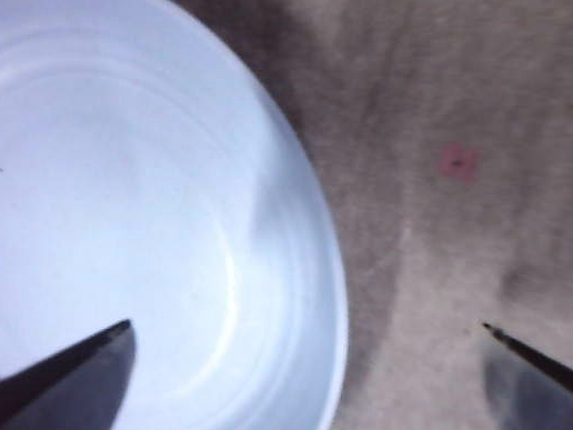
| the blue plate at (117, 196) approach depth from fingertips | 0.061 m |
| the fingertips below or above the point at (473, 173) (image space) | below |
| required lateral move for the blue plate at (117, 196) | left |
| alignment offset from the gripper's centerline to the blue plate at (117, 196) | 0.072 m to the left, then 0.020 m up |
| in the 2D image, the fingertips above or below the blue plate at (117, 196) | below |
